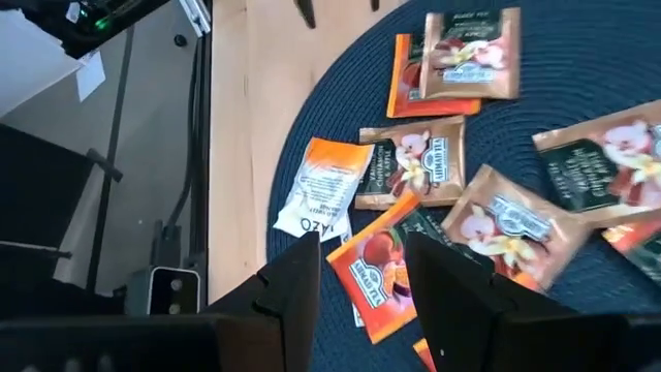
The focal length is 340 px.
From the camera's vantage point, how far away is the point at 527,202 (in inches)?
7.50

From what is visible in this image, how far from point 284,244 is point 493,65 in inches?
7.86

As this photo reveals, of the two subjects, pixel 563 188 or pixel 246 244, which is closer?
pixel 563 188

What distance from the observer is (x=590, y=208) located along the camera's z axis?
0.593 ft

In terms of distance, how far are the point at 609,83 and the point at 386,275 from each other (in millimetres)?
181

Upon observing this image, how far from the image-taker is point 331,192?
24.8cm

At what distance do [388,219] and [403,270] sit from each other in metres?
0.035

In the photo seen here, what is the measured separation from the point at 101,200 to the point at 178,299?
182.5cm

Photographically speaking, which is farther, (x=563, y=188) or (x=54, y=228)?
(x=54, y=228)

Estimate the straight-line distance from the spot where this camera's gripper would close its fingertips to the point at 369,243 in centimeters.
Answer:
11.9

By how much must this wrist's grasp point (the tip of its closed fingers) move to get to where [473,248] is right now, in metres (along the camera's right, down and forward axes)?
(0.071, 0.018, 0.089)

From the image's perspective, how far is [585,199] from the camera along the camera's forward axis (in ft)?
0.603

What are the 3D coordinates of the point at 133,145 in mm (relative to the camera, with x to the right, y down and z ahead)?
(-1079, -220, 1762)

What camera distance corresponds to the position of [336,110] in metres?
0.283

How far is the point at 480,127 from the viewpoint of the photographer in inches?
8.89

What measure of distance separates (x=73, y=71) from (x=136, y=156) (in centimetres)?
128.5

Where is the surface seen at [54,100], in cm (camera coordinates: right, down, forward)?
(-202.1, -61.3, 236.2)

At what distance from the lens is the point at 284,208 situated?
0.266m

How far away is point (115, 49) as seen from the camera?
87.89 inches

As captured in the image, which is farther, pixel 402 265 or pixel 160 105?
pixel 160 105

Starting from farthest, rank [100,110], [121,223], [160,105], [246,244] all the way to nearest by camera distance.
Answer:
1. [100,110]
2. [160,105]
3. [121,223]
4. [246,244]

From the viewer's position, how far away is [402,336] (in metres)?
0.202

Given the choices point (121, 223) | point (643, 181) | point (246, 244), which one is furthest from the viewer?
point (121, 223)

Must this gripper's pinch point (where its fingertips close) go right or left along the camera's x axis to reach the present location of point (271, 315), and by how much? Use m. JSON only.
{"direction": "left", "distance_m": 0.022}

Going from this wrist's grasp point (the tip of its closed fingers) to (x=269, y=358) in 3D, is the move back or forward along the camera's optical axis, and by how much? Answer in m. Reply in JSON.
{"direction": "back", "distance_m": 0.058}

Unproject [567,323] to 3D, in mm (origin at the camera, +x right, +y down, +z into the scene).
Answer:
(30, 18, 43)

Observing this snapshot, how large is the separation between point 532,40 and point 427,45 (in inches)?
2.83
